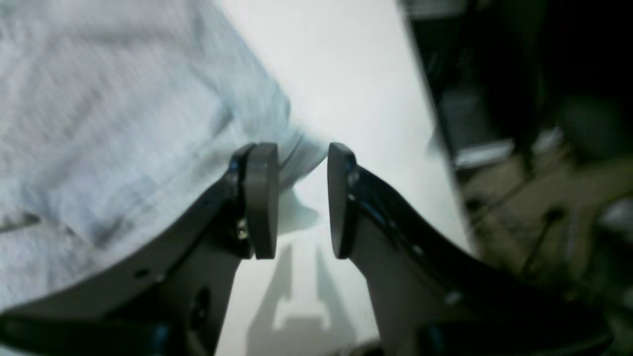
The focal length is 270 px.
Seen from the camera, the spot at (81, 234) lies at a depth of 0.238 m.
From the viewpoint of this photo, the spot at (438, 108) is 0.337 m away.
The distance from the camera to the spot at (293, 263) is 0.270 m.
